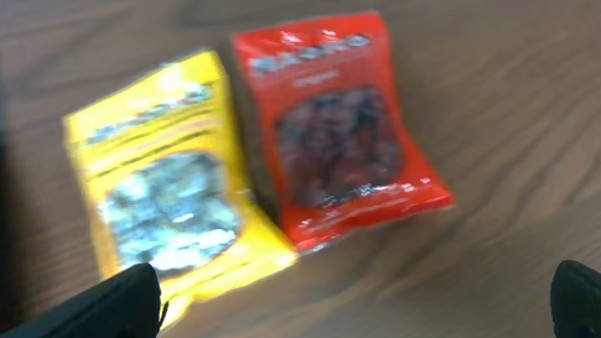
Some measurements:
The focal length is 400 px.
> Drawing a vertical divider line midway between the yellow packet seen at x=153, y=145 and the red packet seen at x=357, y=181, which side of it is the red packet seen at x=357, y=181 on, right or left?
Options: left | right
right
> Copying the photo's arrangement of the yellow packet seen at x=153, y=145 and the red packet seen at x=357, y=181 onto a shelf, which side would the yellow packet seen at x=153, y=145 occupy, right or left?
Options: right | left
left
